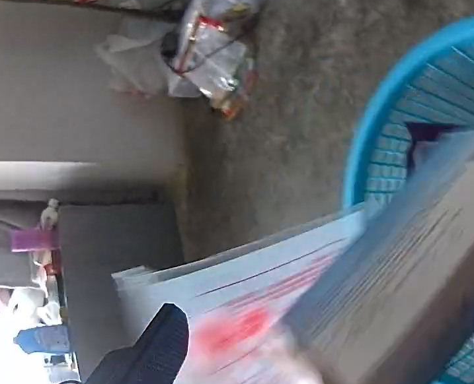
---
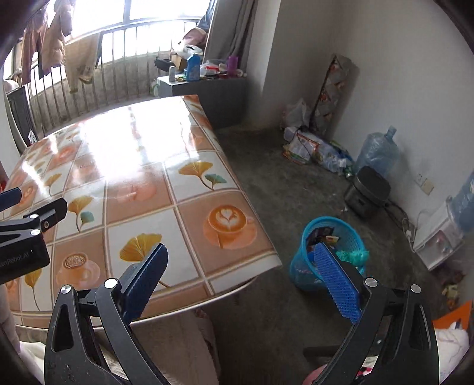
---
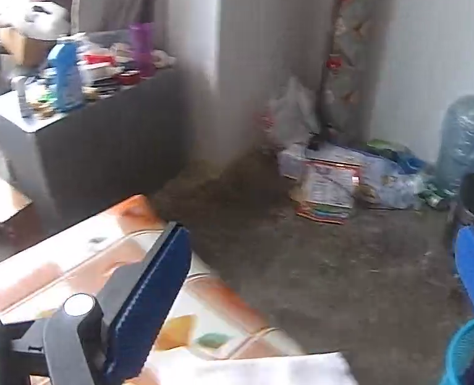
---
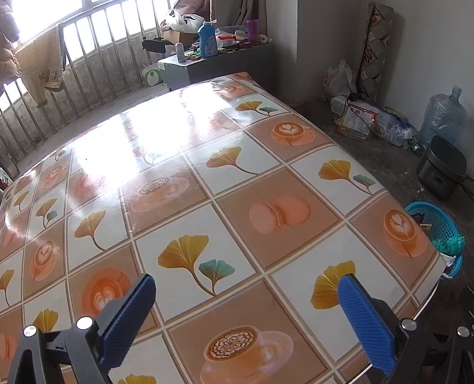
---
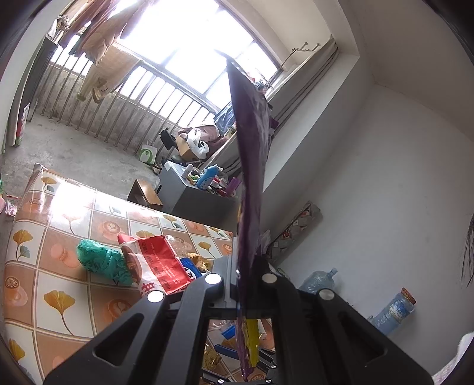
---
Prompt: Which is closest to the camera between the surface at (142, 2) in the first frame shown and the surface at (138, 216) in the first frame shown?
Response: The surface at (142, 2) in the first frame shown

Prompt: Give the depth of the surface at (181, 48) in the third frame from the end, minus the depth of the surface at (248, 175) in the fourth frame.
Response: 102.4 centimeters

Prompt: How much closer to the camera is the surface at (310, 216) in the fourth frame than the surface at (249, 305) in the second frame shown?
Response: 31.8 centimeters

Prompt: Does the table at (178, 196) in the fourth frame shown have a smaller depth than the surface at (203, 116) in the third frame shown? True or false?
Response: True

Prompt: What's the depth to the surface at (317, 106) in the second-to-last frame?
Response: 131.1 centimeters

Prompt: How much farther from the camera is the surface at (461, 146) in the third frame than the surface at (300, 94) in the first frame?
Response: 41.9 centimeters

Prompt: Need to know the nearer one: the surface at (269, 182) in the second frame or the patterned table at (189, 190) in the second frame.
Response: The patterned table at (189, 190) in the second frame

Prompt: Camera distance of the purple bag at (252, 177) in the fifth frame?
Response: 6.3 centimeters

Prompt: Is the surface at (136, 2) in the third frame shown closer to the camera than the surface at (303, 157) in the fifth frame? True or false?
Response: True

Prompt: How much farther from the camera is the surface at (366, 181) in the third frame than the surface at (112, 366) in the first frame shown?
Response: 116.0 centimeters

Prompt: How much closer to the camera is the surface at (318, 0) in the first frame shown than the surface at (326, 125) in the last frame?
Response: 81.3 centimeters

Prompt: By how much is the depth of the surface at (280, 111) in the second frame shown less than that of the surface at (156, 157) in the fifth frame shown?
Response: 81.1 centimeters

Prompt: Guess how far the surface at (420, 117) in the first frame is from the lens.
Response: 26.2 centimeters

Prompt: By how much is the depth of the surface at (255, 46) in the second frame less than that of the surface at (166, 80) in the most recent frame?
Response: 68.3 centimeters

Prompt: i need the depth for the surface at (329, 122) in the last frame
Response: 147.6 centimeters

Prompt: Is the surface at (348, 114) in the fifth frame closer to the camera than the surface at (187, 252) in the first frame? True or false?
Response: False

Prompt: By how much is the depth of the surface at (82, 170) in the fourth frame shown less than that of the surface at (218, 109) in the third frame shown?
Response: 98.6 centimeters

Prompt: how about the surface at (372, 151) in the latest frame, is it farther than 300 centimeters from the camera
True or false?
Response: False

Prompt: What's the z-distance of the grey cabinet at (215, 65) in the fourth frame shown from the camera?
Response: 97.6 centimeters

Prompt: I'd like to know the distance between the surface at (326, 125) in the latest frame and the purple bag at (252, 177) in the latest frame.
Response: 178.5 centimeters

